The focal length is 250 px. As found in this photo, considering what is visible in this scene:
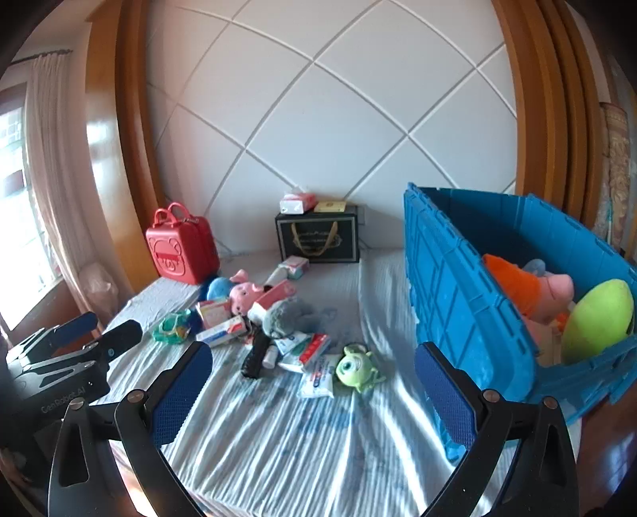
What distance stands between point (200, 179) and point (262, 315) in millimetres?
697

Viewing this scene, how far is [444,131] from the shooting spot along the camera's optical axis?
0.65 meters

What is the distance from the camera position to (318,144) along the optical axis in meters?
0.77

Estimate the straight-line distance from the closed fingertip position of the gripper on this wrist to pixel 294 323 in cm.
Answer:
40.1

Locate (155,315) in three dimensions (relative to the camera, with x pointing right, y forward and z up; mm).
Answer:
(-524, 686, -144)

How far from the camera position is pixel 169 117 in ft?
2.52

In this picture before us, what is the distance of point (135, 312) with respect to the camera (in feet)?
2.32

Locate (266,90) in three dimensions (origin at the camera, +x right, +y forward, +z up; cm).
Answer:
(-16.7, 68.7, 64.4)

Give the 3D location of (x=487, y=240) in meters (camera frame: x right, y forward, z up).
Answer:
(0.489, 0.560, 0.087)

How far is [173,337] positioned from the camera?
1.792ft

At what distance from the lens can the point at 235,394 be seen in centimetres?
43.4

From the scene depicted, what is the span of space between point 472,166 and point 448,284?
2.365 ft

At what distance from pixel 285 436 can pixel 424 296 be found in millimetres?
333

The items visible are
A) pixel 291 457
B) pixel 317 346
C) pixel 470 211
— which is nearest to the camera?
pixel 291 457

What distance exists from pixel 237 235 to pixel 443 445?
1.01m

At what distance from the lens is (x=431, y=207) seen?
1.214 ft

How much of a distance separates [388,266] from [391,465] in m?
0.62

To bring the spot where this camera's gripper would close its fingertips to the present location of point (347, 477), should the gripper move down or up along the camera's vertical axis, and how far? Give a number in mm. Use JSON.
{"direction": "down", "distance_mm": 277}

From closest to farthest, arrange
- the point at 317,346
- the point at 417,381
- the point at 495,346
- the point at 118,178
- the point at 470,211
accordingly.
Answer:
the point at 495,346 < the point at 417,381 < the point at 317,346 < the point at 470,211 < the point at 118,178

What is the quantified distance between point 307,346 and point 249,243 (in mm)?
649

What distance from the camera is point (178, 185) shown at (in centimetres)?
93.3

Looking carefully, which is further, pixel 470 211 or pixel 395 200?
pixel 395 200

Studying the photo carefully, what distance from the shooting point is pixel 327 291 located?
2.351 feet

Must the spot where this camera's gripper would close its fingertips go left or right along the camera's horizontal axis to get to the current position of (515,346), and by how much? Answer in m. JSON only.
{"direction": "right", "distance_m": 0.134}

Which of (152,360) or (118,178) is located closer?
(152,360)

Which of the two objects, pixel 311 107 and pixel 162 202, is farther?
pixel 162 202

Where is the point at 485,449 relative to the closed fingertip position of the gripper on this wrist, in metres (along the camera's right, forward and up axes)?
(0.048, -0.086, -0.015)
